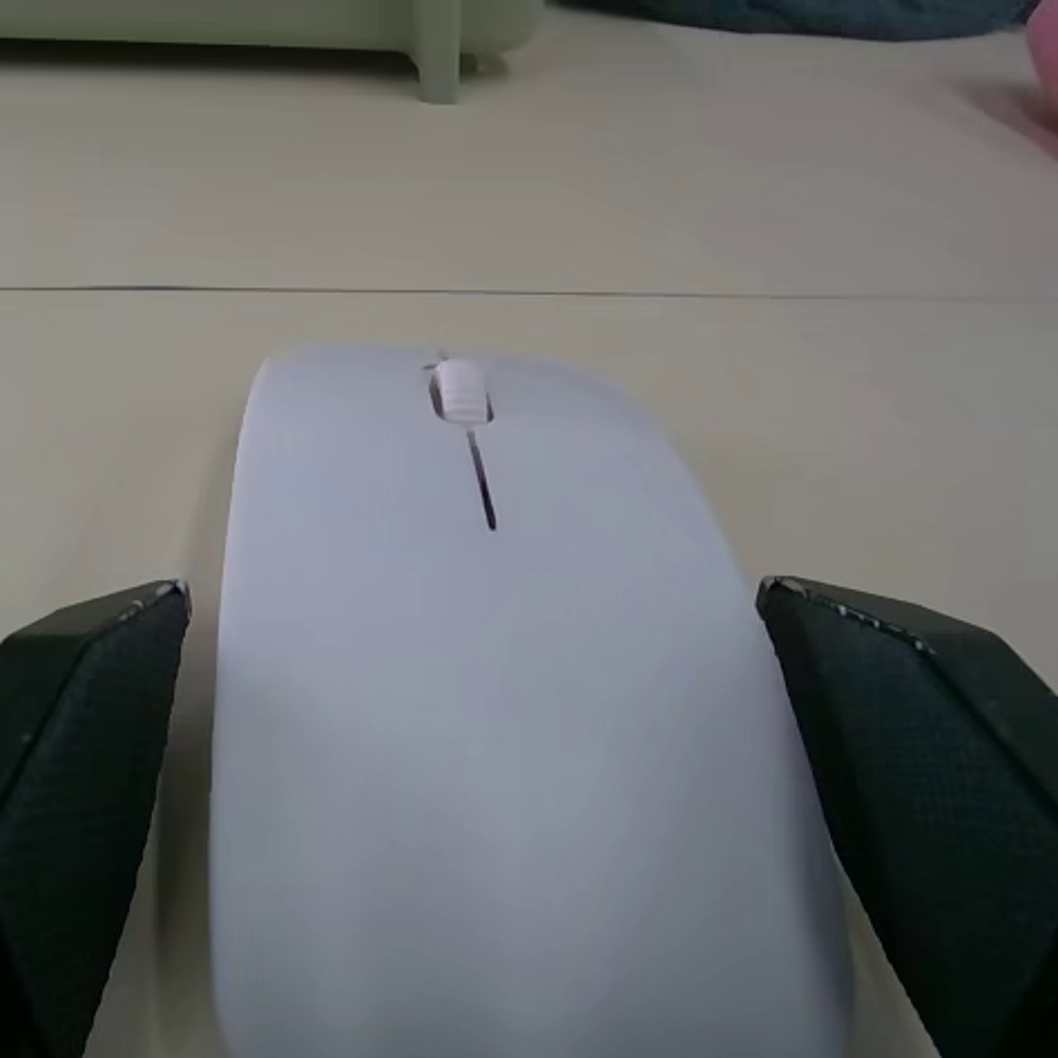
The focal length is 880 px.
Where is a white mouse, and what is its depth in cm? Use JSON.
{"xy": [518, 838], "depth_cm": 7.6}
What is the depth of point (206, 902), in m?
0.09
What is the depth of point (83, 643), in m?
0.08
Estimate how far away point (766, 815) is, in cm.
8.0
